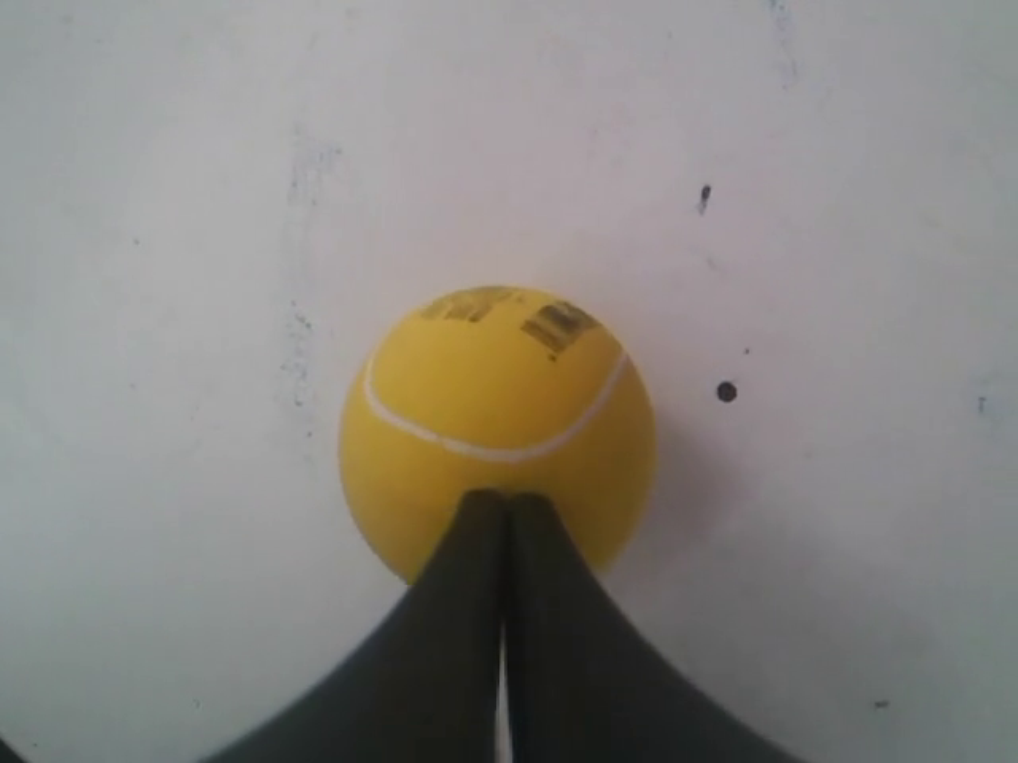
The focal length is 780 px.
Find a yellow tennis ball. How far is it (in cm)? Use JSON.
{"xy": [500, 388], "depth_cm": 12.4}
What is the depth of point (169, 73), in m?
0.182
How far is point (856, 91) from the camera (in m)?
0.160
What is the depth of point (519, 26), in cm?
16.9
